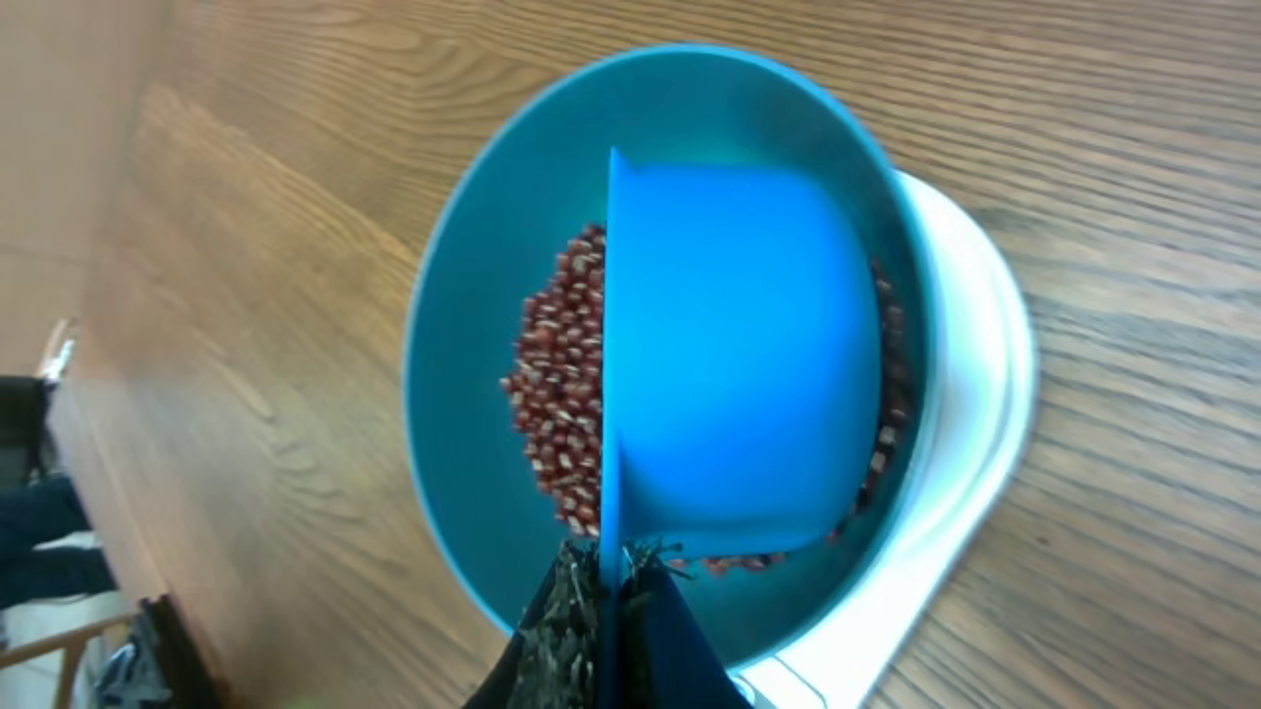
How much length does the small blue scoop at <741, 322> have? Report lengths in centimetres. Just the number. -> 7.1
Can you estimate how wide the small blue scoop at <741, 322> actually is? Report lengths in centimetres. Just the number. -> 4.7
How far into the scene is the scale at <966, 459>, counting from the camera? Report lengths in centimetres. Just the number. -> 17.4
